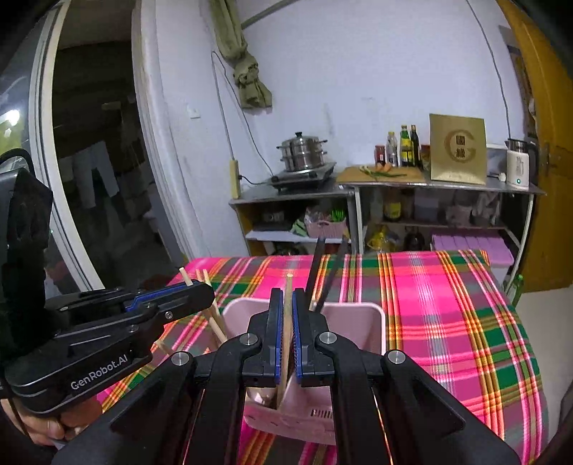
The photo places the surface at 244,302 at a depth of 217mm.
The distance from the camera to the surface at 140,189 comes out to 2407mm.
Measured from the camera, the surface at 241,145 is 1347mm away.
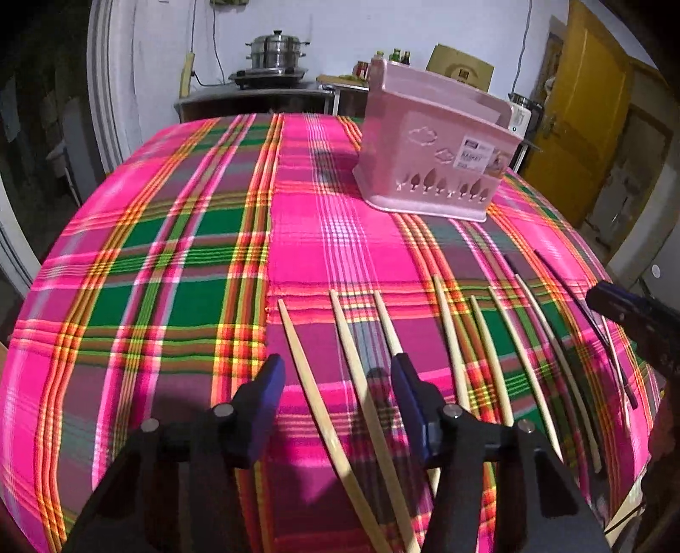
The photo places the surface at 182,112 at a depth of 856mm.
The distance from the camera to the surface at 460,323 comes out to 161mm.
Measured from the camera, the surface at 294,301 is 155mm away.
